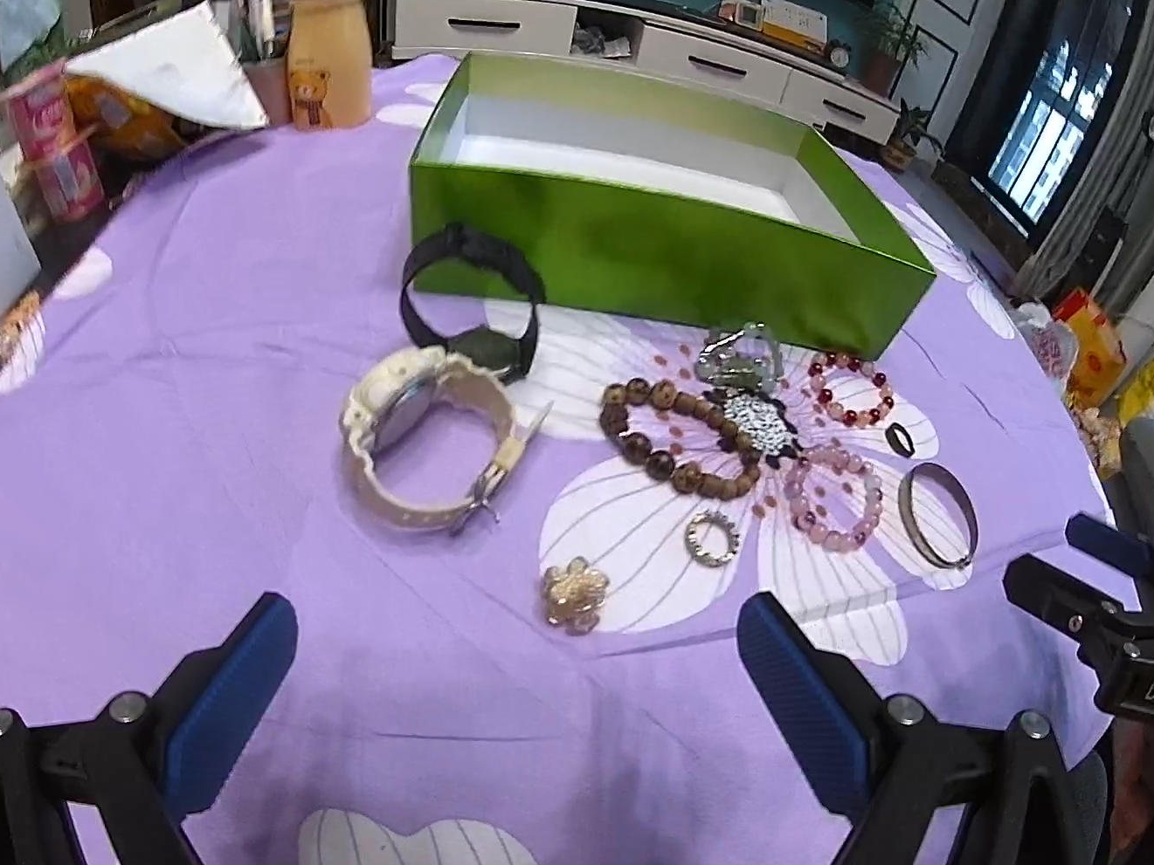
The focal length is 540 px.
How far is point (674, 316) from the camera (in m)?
0.261
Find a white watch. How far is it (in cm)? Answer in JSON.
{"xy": [395, 394], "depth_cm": 17.3}
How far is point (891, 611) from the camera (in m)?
0.183
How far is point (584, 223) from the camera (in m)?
0.218
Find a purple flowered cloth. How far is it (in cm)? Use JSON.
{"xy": [482, 812], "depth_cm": 13.4}
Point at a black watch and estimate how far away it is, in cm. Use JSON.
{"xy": [507, 354], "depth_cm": 23.0}
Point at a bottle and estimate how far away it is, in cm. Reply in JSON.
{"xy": [328, 51], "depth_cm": 31.3}
